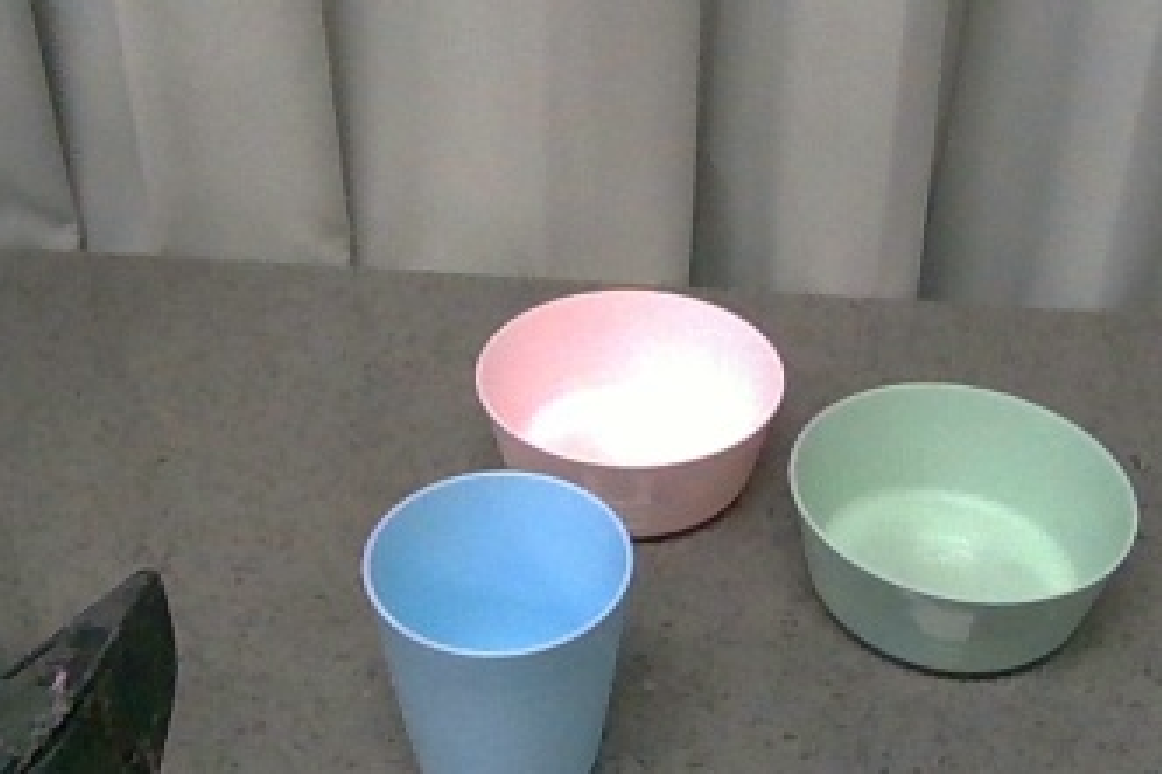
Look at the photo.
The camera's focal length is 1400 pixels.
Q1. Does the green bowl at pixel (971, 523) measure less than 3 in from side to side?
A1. No

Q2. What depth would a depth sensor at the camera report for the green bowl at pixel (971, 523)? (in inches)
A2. 20.9 in

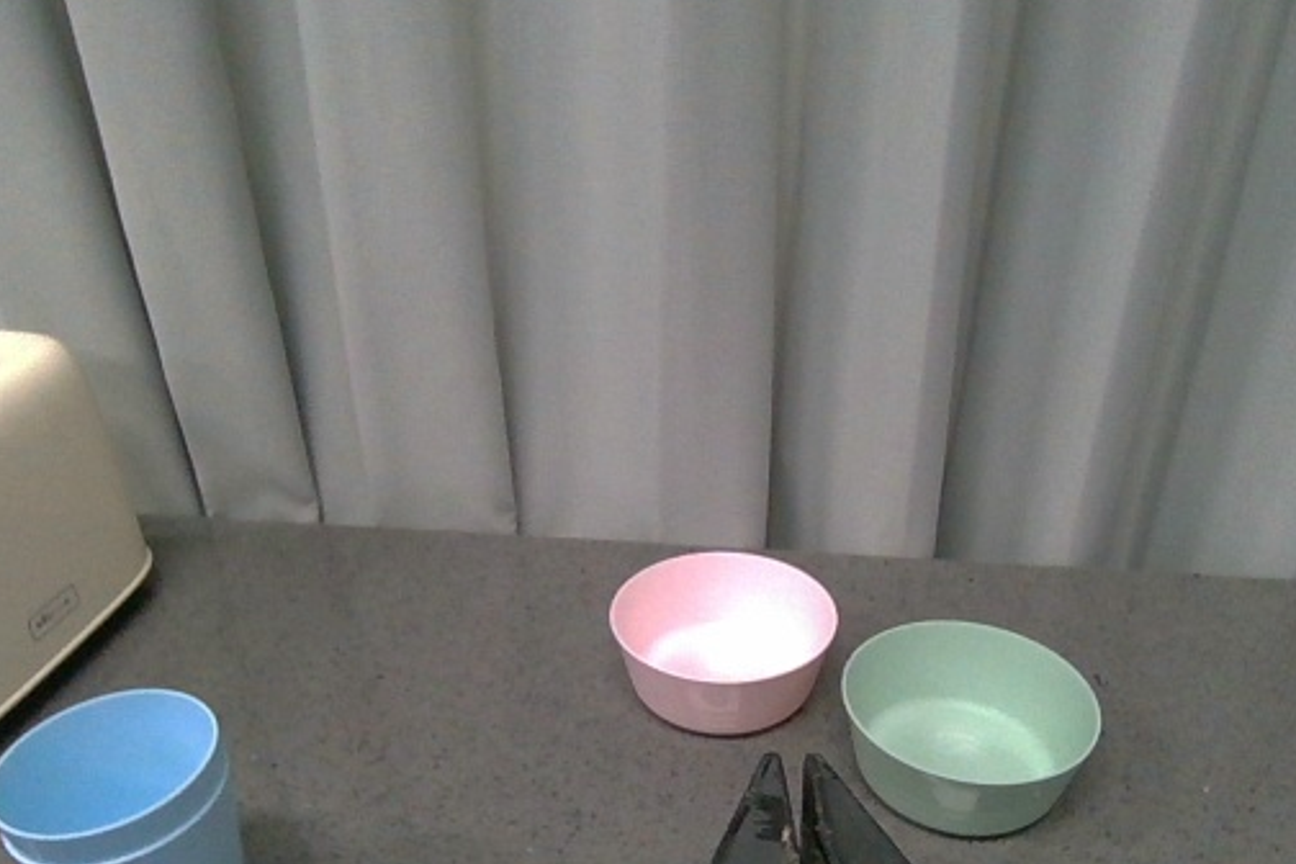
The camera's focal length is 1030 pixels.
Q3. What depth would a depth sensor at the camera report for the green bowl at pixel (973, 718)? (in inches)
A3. 20.9 in

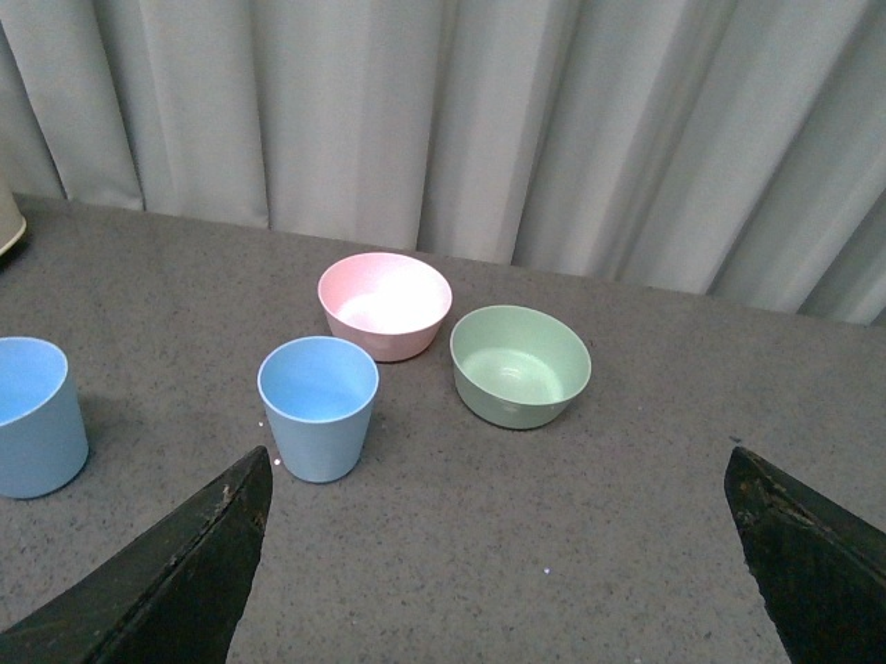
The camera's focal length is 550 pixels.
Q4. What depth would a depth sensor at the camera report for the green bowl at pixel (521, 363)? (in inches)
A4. 20.0 in

